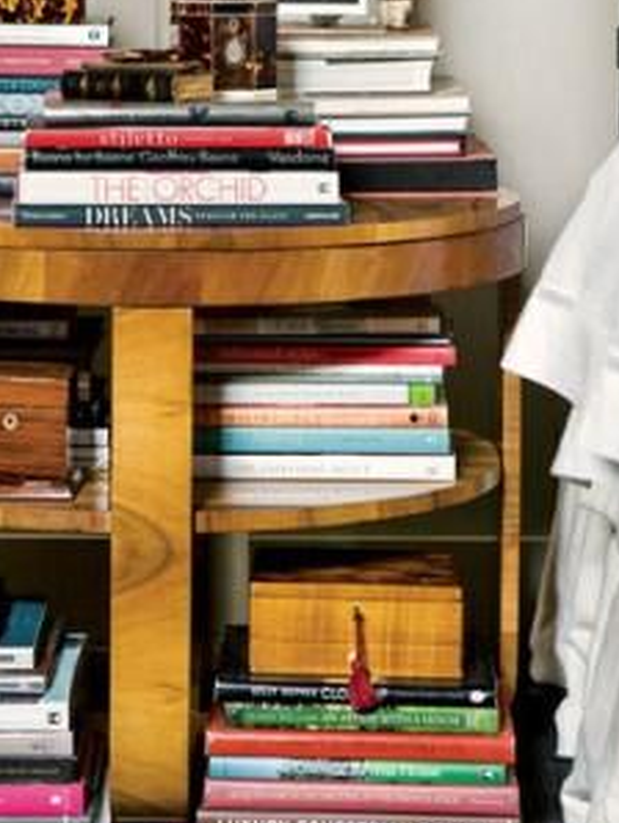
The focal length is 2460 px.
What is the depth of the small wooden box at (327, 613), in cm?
226.6
